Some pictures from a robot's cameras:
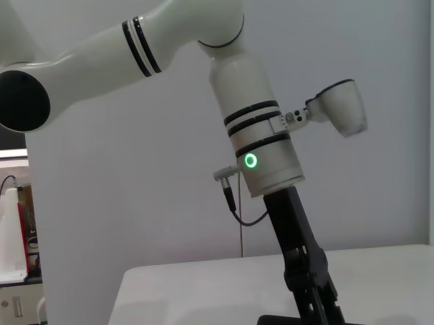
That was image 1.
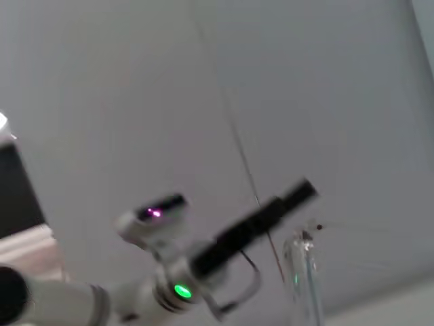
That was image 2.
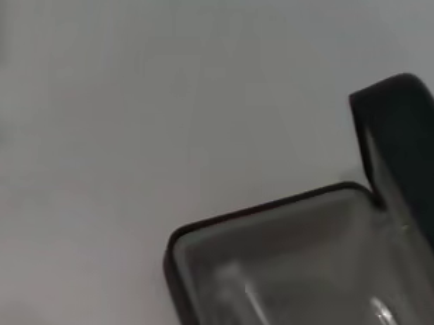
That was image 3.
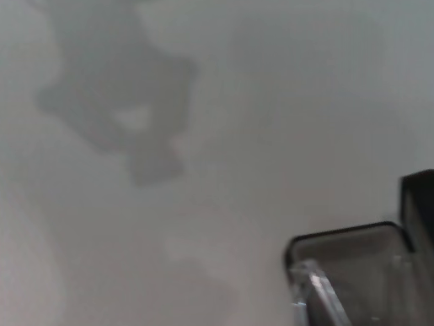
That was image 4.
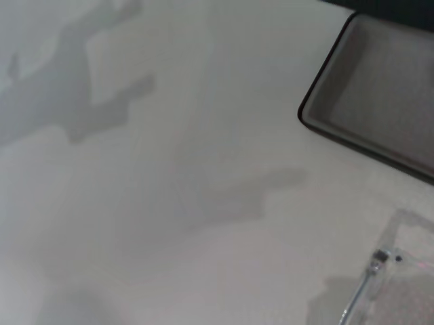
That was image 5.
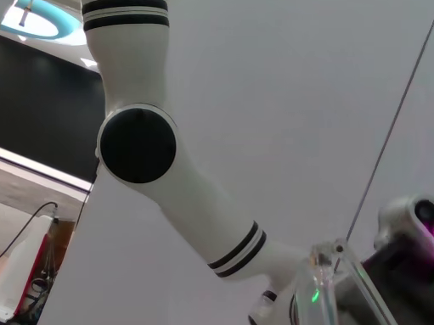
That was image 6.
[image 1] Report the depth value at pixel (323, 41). 798 millimetres
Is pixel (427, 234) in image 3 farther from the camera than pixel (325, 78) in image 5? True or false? false
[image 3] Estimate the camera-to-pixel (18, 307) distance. 248 millimetres
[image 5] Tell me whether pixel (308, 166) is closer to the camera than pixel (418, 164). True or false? false
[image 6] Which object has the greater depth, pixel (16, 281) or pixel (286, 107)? pixel (16, 281)
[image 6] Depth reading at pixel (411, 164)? 748 millimetres
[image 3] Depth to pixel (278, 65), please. 309 millimetres
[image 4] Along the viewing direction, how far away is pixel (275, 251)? 284 millimetres
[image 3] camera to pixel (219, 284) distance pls 257 millimetres
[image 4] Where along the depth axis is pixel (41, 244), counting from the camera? 270 millimetres
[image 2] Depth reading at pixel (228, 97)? 742 millimetres
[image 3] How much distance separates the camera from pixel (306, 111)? 300 millimetres
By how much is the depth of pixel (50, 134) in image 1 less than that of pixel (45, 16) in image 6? 3530 millimetres
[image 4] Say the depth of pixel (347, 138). 330 millimetres
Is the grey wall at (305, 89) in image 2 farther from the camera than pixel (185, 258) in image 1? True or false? false
